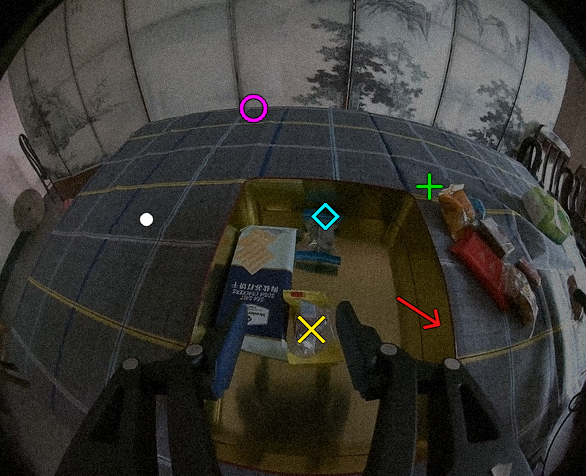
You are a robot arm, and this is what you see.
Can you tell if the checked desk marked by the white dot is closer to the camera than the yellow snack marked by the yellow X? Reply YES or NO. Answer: NO
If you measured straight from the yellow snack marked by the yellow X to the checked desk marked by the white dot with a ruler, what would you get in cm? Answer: approx. 25 cm
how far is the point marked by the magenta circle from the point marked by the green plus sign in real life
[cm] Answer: approx. 45 cm
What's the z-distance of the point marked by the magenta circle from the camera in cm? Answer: approx. 49 cm
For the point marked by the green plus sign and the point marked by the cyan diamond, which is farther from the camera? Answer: the point marked by the green plus sign
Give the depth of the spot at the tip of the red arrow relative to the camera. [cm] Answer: approx. 14 cm
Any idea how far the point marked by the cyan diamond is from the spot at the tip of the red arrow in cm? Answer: approx. 15 cm
